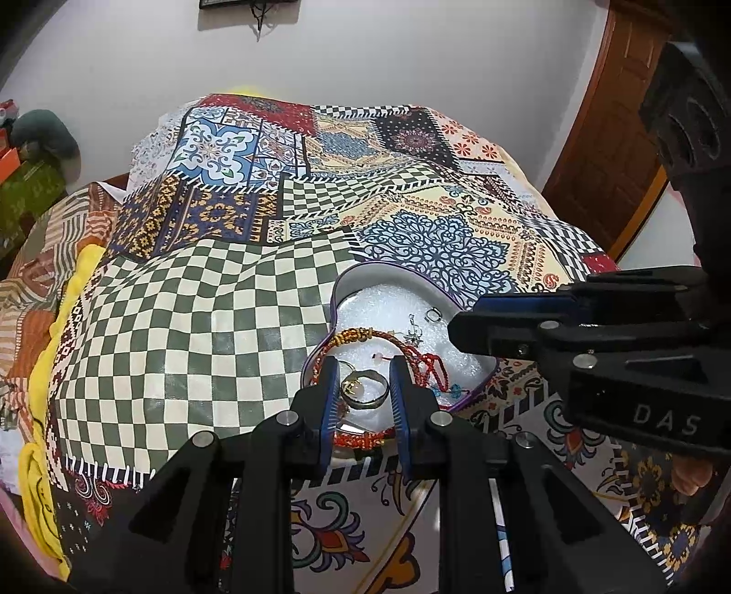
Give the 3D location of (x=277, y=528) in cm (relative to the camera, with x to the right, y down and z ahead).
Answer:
(-1.9, 4.8, 4.1)

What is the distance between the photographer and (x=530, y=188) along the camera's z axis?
1.651 feet

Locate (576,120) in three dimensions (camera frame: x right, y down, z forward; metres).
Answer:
(1.483, -1.225, 1.270)

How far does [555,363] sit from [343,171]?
401 mm

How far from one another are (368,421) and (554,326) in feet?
0.291

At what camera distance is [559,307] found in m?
0.102

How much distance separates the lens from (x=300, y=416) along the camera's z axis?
7.9 cm

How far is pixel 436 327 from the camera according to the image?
0.156 m

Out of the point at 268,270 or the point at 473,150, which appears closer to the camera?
the point at 268,270

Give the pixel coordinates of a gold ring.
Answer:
[365, 389]

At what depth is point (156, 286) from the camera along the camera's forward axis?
16.0 cm

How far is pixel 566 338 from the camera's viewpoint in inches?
2.77

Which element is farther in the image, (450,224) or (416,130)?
(416,130)

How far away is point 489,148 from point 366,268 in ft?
1.896

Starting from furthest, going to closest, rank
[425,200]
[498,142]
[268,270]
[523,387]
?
[498,142] > [425,200] > [268,270] > [523,387]

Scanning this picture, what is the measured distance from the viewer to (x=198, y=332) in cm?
15.1

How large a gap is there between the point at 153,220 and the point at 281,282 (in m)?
0.173

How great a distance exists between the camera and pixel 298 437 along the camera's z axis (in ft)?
0.243

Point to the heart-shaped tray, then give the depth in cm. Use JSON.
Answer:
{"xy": [414, 285], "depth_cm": 16.8}
